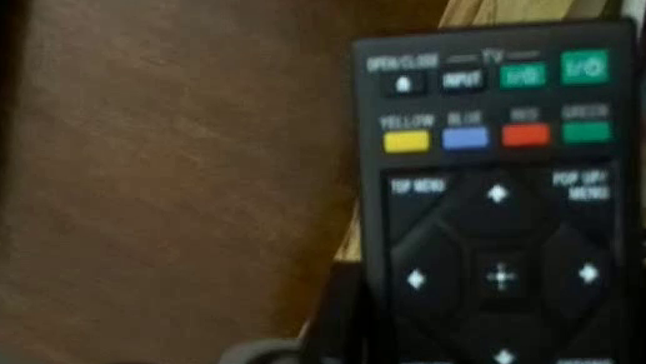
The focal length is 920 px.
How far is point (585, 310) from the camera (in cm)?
15.2
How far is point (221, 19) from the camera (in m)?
0.33
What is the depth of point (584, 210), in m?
0.15
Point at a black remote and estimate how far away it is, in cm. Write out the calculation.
Pixel: (500, 202)
Opposite edges: (367, 280), (639, 266)
Size in pixels = √((639 − 367)² + (280 − 266)²) = 272 px
True size ≈ 4.5 cm
Distance from the camera = focal length × true size / size in pixels = 920 × 4.5 / 272 = 15.2 cm
